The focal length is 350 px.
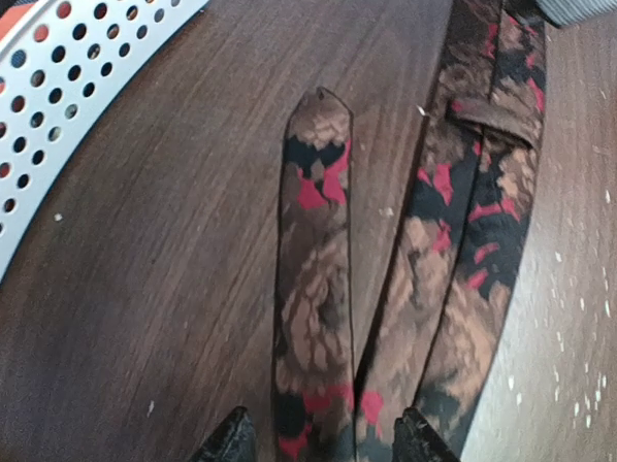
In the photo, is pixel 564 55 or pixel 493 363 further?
pixel 564 55

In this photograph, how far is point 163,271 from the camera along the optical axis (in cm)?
14.9

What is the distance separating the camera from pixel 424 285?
5.64 inches

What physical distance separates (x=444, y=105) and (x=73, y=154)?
20.8cm

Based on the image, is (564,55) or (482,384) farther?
(564,55)

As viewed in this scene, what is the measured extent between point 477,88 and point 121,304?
217mm

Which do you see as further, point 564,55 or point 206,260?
point 564,55

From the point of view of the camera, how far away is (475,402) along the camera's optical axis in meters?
0.125

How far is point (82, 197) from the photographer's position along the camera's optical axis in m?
0.161

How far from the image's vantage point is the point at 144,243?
153 mm

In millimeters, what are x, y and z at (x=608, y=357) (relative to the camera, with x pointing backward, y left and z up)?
(-130, -162, -67)

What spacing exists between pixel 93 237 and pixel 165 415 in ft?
0.309

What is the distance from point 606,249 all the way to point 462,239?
99mm

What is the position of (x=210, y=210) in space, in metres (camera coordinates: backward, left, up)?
(-0.157, 0.045, 0.009)

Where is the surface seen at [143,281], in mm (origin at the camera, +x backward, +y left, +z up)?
(-148, 77, -23)

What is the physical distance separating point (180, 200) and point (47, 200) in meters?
0.089

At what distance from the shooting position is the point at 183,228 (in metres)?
0.155

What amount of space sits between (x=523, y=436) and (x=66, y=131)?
28.0 centimetres

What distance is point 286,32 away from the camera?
0.615 feet

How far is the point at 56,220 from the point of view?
0.158 m

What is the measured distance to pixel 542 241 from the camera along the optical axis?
0.489 ft
